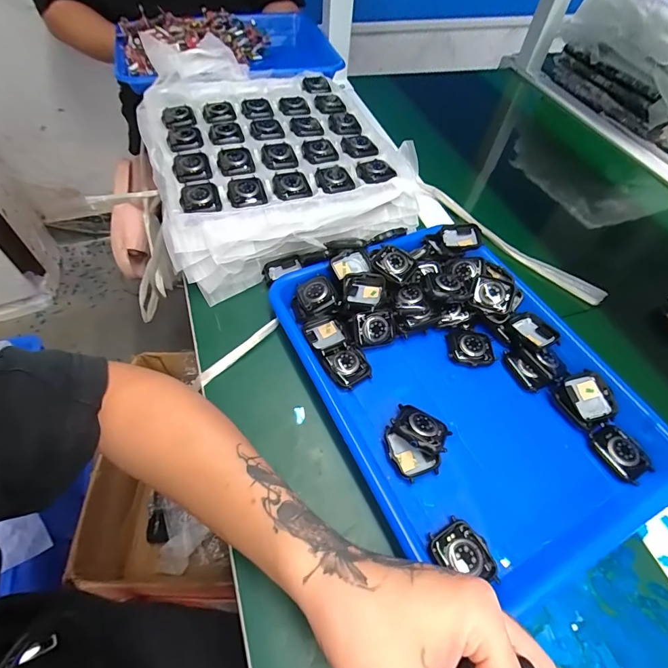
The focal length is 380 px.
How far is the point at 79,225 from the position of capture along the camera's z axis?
143.3 centimetres

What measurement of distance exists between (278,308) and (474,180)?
832 mm

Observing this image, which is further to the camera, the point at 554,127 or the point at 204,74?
the point at 554,127

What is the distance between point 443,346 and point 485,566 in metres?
0.19

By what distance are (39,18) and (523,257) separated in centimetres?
129.7

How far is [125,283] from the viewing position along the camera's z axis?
4.442ft

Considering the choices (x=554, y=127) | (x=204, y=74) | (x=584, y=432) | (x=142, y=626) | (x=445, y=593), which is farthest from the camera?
(x=554, y=127)

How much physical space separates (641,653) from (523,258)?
38.1 cm

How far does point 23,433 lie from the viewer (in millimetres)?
242

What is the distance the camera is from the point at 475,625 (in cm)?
16.4

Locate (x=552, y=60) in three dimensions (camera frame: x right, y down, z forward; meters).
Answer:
(0.453, -0.566, 0.789)

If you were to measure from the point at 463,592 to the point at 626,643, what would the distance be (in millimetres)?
184

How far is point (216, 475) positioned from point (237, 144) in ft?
1.22

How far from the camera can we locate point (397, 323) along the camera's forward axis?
369mm

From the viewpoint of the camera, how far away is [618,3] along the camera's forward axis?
614mm

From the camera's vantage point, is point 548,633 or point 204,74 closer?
point 548,633

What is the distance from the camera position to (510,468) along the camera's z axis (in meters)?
0.32

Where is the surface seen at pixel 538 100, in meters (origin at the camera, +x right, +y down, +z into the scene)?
(0.433, -0.495, 0.806)

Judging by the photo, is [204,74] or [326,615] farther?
[204,74]

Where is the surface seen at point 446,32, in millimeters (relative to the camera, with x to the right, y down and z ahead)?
(378, -1005, 1280)

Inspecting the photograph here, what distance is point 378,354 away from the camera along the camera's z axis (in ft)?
1.20

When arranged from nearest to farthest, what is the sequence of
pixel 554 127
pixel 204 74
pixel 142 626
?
pixel 142 626, pixel 204 74, pixel 554 127

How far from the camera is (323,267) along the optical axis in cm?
39.8
